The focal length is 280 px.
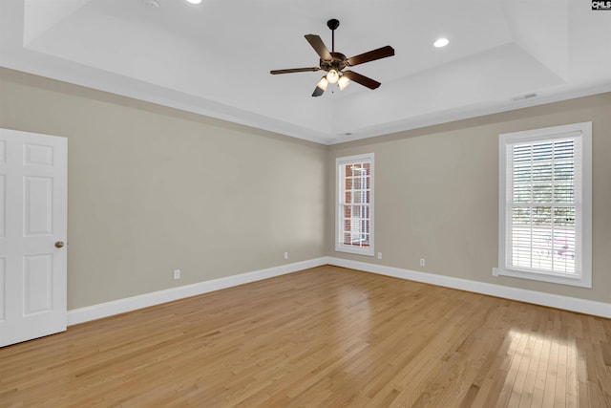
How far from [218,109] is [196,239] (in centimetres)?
206

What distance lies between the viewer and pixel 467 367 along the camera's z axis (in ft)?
8.01

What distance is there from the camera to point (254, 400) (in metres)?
2.01

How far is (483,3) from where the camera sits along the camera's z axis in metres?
2.91

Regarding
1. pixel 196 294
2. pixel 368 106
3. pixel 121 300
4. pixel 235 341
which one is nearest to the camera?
pixel 235 341

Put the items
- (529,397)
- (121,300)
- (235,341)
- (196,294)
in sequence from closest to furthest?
(529,397) → (235,341) → (121,300) → (196,294)

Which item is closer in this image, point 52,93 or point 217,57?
point 52,93

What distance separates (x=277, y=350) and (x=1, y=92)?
381cm

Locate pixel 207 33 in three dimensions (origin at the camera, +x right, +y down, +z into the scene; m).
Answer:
(-1.20, -2.09, 3.47)

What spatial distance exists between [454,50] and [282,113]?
273 cm

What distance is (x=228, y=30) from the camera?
3389 millimetres

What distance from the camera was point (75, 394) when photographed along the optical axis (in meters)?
2.07

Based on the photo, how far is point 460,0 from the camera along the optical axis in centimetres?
287

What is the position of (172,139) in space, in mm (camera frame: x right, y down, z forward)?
(-1941, -932, 4113)

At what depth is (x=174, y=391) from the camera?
2119mm

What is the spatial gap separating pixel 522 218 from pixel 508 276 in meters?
0.90

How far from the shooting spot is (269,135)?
5.44 meters

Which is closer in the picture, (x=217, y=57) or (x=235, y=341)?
(x=235, y=341)

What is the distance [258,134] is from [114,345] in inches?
149

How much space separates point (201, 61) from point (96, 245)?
2724 mm

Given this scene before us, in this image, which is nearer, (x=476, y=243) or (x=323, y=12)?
(x=323, y=12)

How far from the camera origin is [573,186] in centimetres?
379

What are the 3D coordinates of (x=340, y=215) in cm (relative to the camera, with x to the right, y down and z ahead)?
(81, 27, 656)
